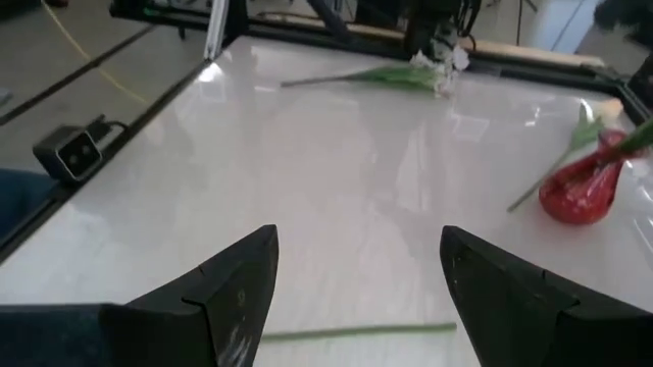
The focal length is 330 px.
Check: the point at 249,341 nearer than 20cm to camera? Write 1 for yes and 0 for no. 1
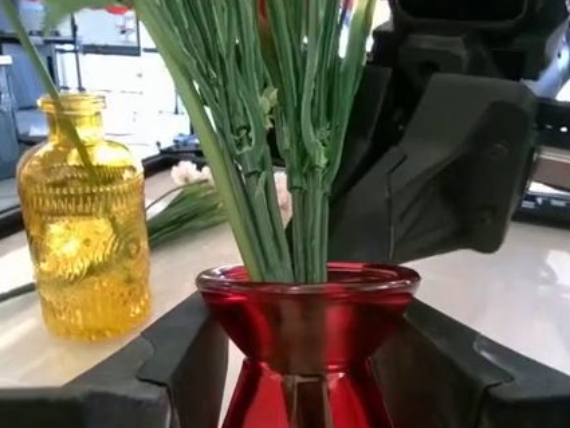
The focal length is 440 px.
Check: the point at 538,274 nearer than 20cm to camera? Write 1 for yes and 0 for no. 0
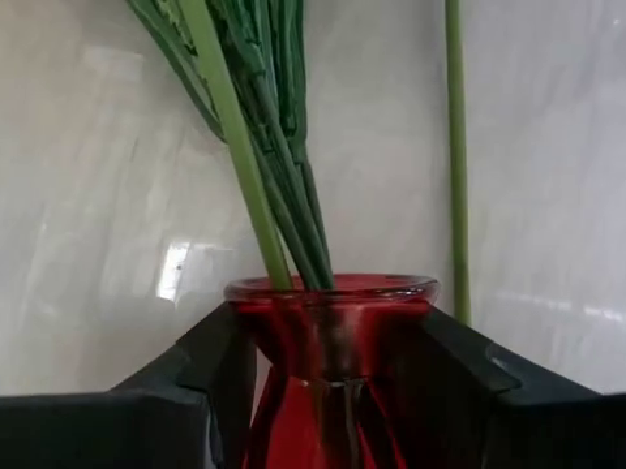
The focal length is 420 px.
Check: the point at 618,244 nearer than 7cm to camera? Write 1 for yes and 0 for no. 0
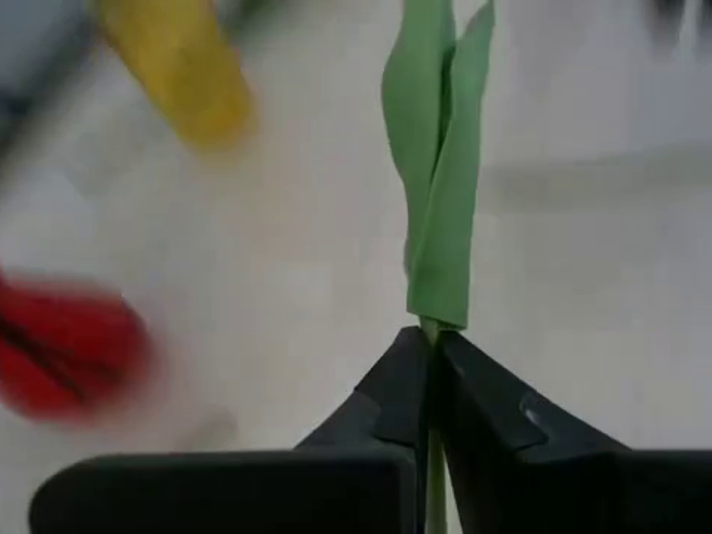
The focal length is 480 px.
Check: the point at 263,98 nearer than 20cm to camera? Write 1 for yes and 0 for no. 0
